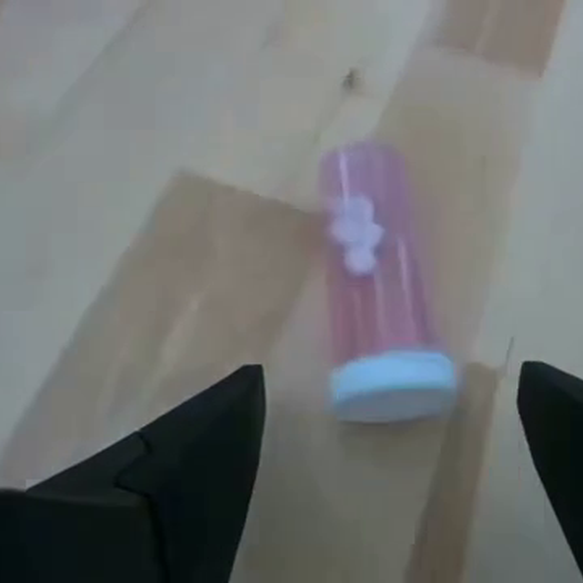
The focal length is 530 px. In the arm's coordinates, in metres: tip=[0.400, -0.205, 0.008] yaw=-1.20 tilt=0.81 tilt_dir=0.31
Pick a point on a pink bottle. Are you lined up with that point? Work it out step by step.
Pink bottle: at (392, 378)
Where the gripper would land if lowered vertically: (390, 389)
Gap right in the image ≈ 0.001 m
Gap up in the image ≈ 0.002 m
Image right, in the arm's axes = (cos(yaw), sin(yaw)) = (cos(-1.20), sin(-1.20)) = (0.362, -0.932)
Image up, in the arm's axes = (-sin(yaw), cos(yaw)) = (0.932, 0.362)
Move = gap right · image right + gap up · image up = 0.001 · (0.362, -0.932) + 0.002 · (0.932, 0.362) = (0.002, 0.000) m
Goal = tip + move = (0.400, -0.205) + (0.002, 0.000) = (0.402, -0.205) m
Distance to move = √(0.002² + 0.000²) = 0.002 m
Lined up (within 0.02 m)? 0.002 < 0.02, so yes
